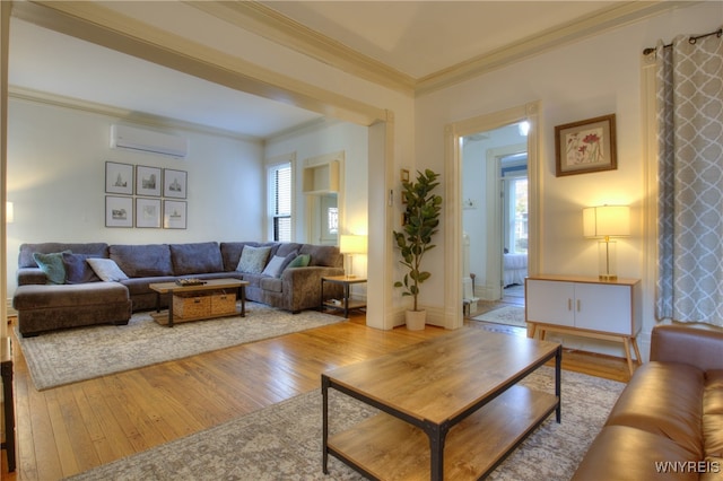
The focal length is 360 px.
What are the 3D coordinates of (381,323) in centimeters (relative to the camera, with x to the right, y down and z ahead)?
(23, 97, 423)

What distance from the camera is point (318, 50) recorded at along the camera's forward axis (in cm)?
347

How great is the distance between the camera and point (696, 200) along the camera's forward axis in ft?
8.57

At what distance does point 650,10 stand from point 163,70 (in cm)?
477

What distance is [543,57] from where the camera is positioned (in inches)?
136

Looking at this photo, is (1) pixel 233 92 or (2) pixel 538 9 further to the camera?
(1) pixel 233 92

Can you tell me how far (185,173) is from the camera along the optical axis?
20.9 feet

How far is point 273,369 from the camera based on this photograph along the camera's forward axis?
291cm

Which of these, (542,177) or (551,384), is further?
(542,177)

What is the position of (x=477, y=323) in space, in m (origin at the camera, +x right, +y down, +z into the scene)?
(1.42, 1.02, 4.43)

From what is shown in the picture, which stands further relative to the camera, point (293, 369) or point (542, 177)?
point (542, 177)

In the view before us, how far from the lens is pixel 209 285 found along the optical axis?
4539mm

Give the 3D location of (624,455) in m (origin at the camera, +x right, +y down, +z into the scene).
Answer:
(0.73, 0.60, 1.01)

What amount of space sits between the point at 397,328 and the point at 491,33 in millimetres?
3228

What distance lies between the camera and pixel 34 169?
4.94 meters

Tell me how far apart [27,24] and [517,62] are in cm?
461

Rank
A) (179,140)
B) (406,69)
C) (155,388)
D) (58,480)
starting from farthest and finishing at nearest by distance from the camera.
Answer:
(179,140)
(406,69)
(155,388)
(58,480)

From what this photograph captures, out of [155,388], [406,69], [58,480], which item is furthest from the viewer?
[406,69]

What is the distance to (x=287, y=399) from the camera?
2377 mm

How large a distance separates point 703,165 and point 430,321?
2.87 metres

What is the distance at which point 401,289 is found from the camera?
448 cm

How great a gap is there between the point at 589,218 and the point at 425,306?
213cm

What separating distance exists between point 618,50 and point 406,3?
182 centimetres
